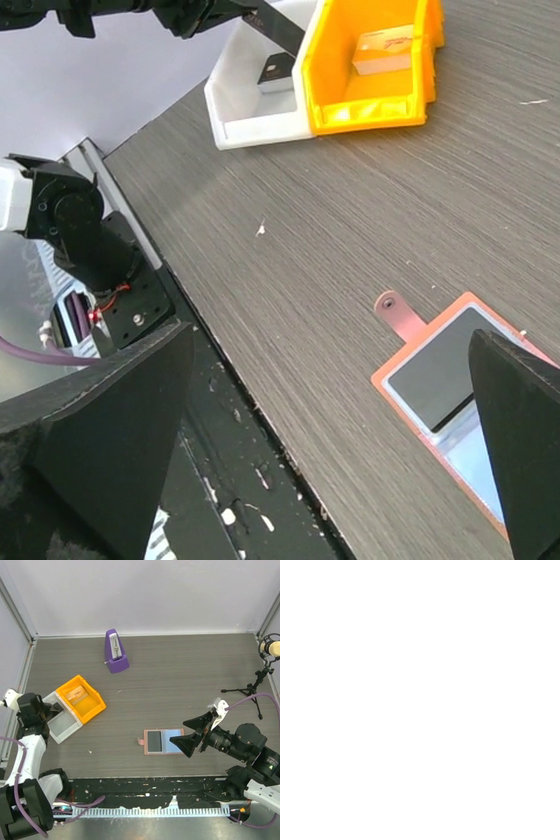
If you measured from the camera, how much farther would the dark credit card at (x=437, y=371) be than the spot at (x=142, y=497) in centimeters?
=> About 23.7 centimeters.
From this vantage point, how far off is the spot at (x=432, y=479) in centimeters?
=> About 32.9 centimeters.
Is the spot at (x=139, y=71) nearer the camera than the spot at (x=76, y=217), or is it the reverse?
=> The spot at (x=76, y=217).
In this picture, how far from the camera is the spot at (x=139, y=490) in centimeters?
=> About 11.6 centimeters.
